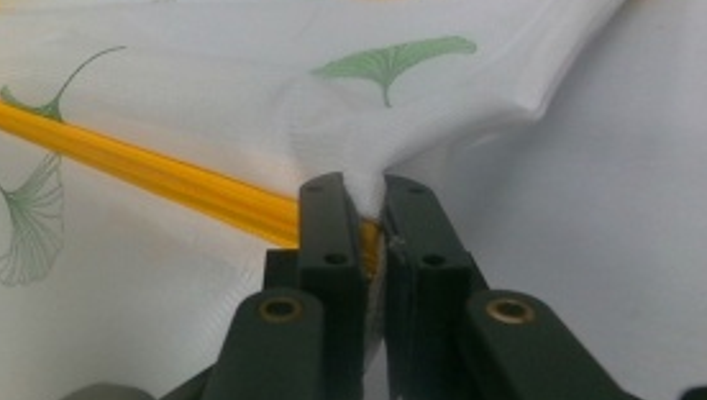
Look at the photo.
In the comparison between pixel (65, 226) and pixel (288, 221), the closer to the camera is pixel (288, 221).
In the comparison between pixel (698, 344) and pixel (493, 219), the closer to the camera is pixel (698, 344).
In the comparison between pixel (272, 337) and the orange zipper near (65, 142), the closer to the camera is pixel (272, 337).
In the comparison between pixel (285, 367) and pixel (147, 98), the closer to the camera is pixel (285, 367).
